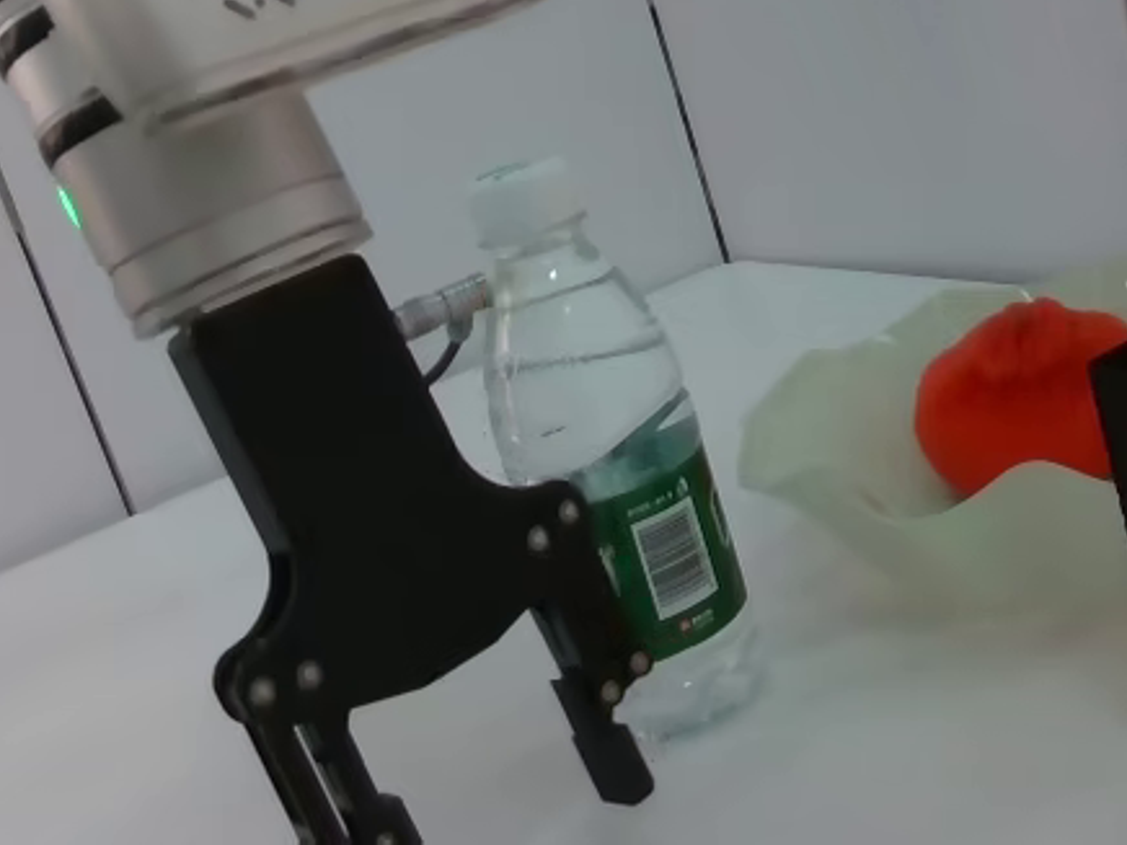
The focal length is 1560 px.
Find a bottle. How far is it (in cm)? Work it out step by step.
Pixel: (588, 404)
Endpoints: (511, 165), (690, 729)
Span in the image = sqrt((690 - 511)^2 + (729 - 165)^2) = 592 px
True span: about 17.8 cm
Distance from the camera = focal length * true span / span in the image = 1560 * 17.8 / 592 = 46.9 cm
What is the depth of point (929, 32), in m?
0.838
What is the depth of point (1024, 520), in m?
0.452
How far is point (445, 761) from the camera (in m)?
0.505
